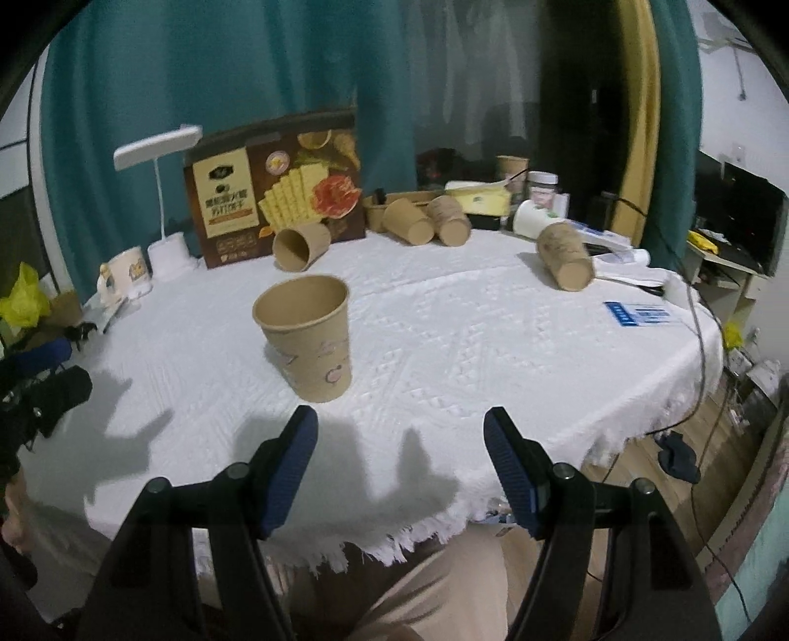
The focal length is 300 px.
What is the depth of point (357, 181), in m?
0.500
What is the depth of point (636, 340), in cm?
26.9
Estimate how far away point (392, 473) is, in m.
0.186
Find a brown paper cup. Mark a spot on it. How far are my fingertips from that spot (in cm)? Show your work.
Where the fingertips would meet: pixel (401, 413), depth ≈ 12.9 cm
Brown paper cup: pixel (308, 340), depth ≈ 19.4 cm
Ahead = object depth − fingertip depth = 19.4 − 12.9 = 6.5 cm
Right of the fingertips ≈ -6.1 cm
Down from the fingertips ≈ -2.9 cm
Straight-line distance = √(ahead² + right² + down²) = √(6.5² + (-6.1)² + (-2.9)²) = 9.4 cm
